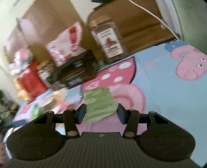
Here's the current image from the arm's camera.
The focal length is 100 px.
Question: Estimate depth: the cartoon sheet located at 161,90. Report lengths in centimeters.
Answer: About 14.4 cm

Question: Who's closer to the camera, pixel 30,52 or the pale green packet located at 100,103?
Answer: The pale green packet located at 100,103

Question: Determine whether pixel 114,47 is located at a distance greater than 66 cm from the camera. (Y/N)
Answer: N

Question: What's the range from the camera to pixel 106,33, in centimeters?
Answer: About 28.5 cm

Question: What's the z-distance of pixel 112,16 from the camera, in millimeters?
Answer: About 359 mm

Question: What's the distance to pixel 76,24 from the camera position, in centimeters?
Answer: About 40.1 cm

